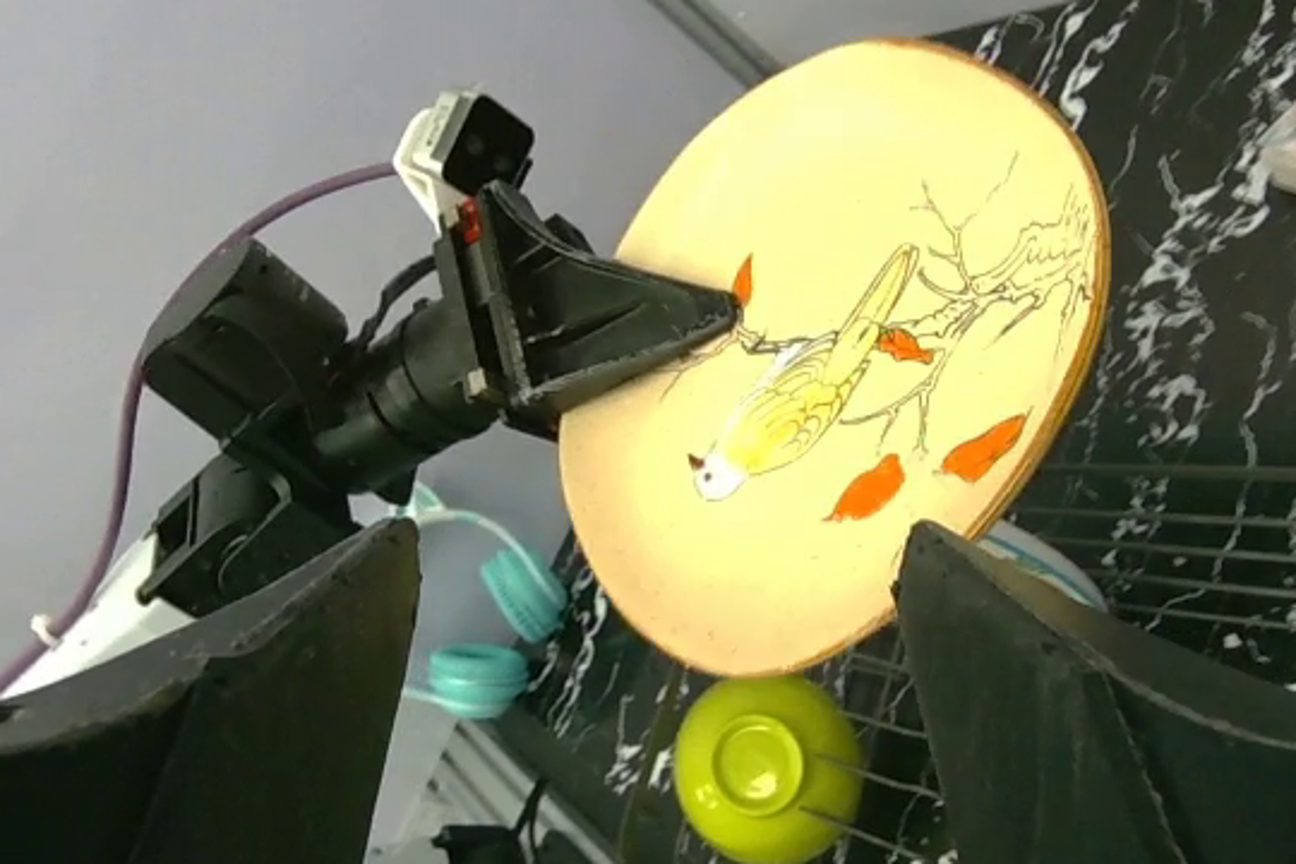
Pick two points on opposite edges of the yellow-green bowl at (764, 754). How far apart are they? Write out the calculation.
Real span ≈ 10.3 cm
Edges: (673, 772), (860, 772)
Span in the image = 860 - 673 = 187 px
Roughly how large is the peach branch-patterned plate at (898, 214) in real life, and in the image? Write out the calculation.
Real span ≈ 18.8 cm
Edges: (628, 621), (1022, 85)
Span in the image = √((1022 - 628)² + (621 - 85)²) = 665 px
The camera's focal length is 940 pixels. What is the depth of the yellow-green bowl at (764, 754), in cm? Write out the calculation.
Depth = focal length × real span / span in the image = 940 × 10.3 / 187 = 51.8 cm
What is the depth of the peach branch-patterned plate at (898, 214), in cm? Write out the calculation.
Depth = focal length × real span / span in the image = 940 × 18.8 / 665 = 26.6 cm
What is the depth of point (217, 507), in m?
0.403
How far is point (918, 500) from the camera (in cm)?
24.4
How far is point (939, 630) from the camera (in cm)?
12.5
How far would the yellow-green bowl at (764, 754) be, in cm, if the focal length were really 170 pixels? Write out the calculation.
Depth = focal length × real span / span in the image = 170 × 10.3 / 187 = 9.4 cm
